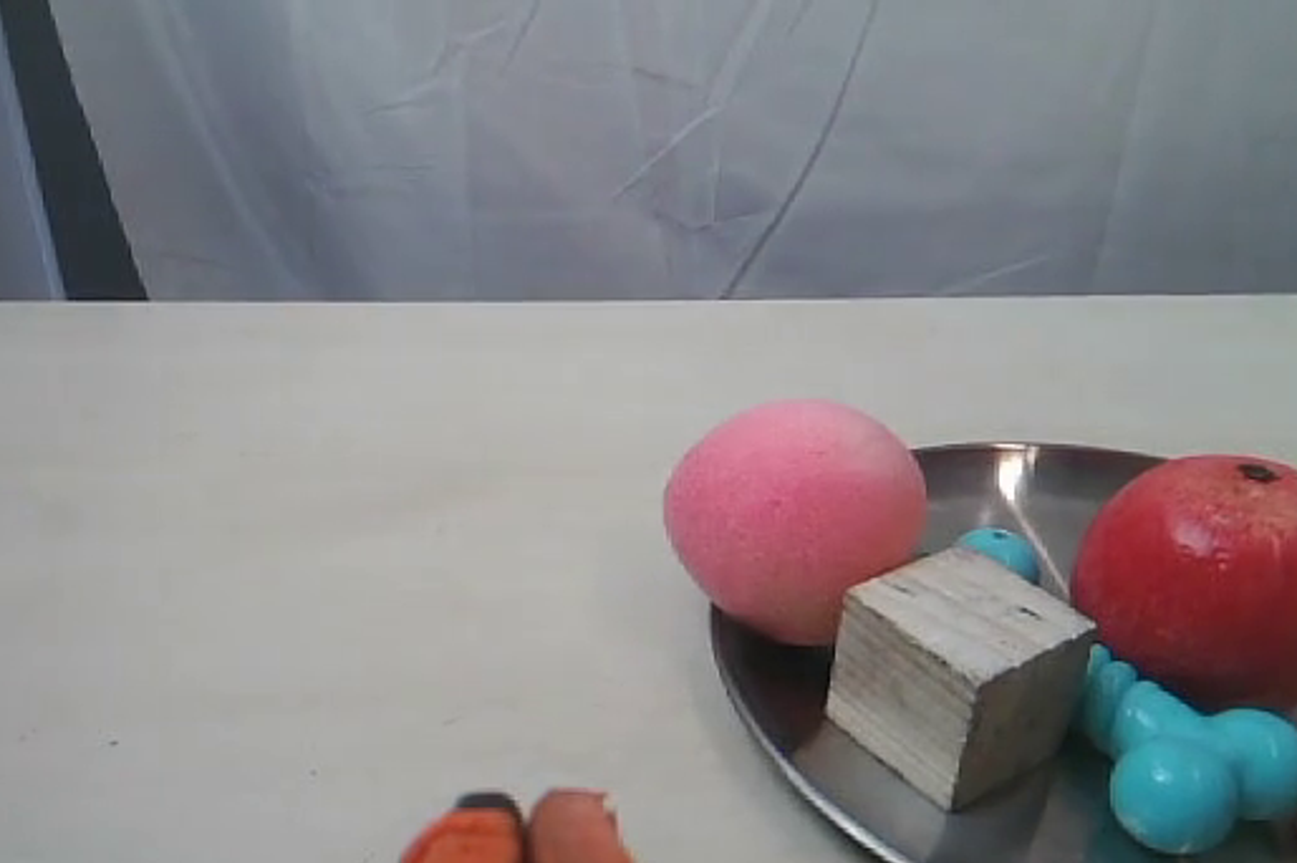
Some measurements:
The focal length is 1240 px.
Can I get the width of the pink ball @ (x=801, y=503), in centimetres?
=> 7.4 centimetres.
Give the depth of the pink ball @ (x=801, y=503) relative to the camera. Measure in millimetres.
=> 375 millimetres.
